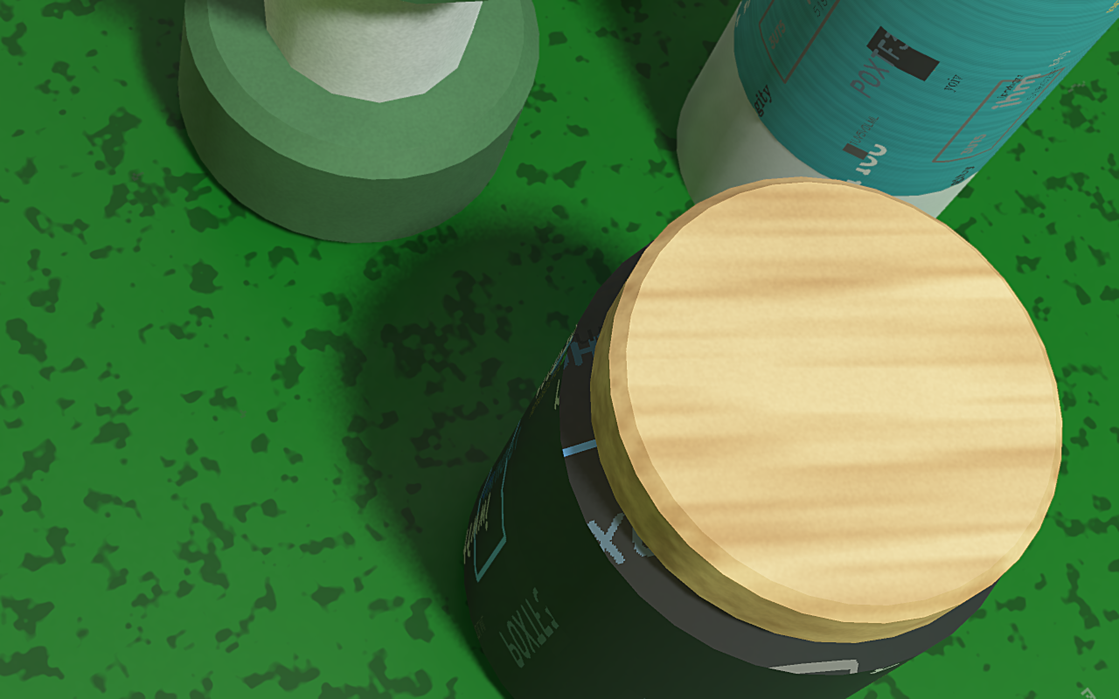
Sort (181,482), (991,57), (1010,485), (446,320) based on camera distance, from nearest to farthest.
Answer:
(1010,485), (991,57), (181,482), (446,320)

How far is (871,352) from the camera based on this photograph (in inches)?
10.63

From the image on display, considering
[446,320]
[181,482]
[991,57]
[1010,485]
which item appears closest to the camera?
[1010,485]

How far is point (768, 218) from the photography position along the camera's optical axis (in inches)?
10.83

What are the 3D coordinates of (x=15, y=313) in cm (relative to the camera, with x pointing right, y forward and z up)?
(-10.4, 35.1, 0.7)

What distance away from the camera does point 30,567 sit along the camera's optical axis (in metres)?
0.333

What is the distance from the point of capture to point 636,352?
0.261 metres

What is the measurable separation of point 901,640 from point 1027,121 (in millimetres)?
192

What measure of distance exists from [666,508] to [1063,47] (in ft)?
0.395

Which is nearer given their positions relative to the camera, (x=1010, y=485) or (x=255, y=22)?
(x=1010, y=485)

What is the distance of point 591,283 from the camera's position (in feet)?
1.257

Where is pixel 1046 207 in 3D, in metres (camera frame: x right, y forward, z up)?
(0.111, 0.418, 0.032)

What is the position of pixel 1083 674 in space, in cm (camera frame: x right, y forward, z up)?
(10.7, 37.4, -6.6)

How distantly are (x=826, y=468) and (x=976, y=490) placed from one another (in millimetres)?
23

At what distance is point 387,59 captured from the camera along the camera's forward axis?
334mm

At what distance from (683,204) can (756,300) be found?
12.9 cm

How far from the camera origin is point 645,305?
264 millimetres

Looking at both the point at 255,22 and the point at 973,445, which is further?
the point at 255,22

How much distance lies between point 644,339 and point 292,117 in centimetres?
11.0

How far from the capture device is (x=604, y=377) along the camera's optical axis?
0.865ft

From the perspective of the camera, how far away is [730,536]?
25.3cm

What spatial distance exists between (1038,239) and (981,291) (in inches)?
5.64

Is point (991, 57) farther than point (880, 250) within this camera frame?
Yes
